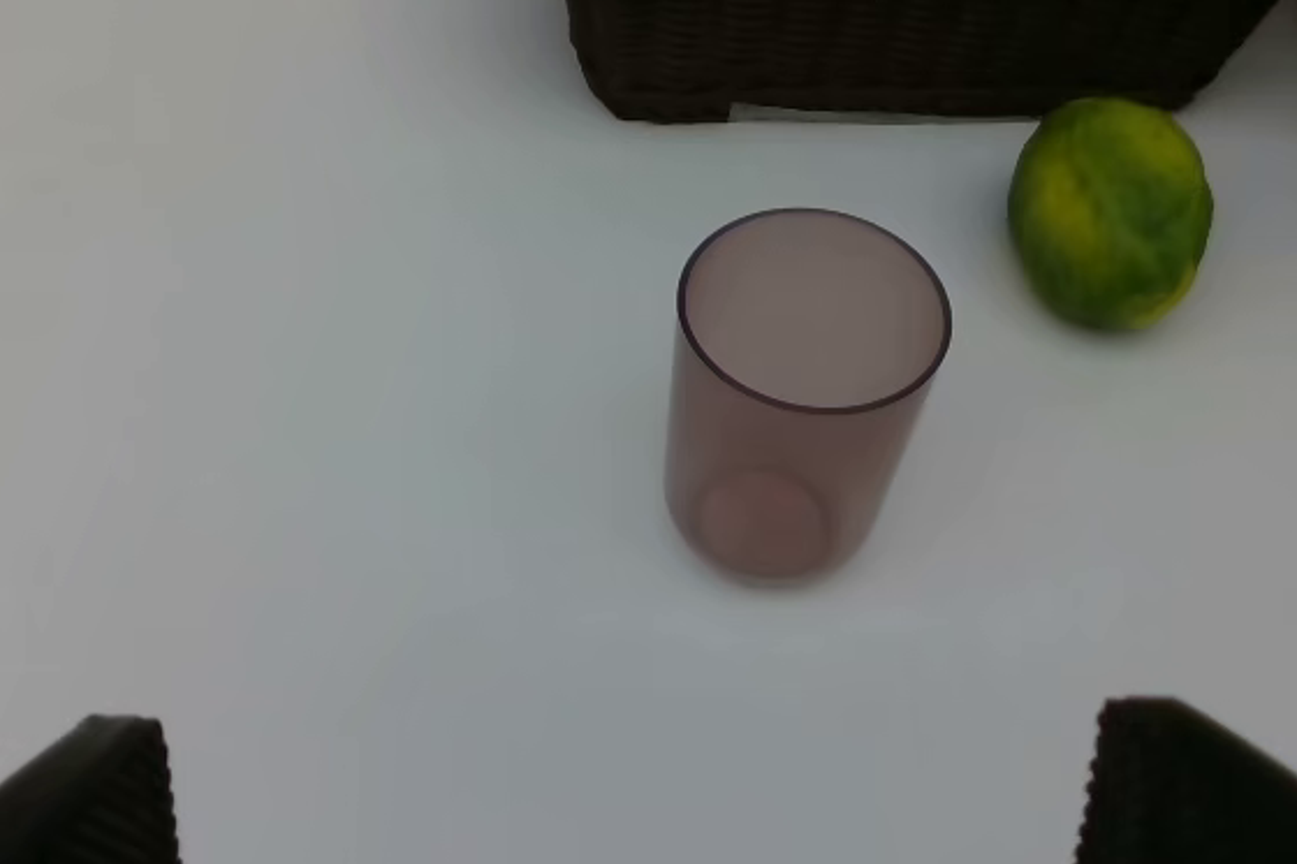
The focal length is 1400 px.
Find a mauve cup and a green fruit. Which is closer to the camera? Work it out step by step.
Mauve cup: at (814, 320), depth ≈ 36.8 cm
Green fruit: at (1112, 195), depth ≈ 43.0 cm
Depths: 36.8 < 43.0
Closer: mauve cup
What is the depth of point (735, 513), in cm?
37.3
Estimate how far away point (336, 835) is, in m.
0.359
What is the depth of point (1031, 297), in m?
0.479
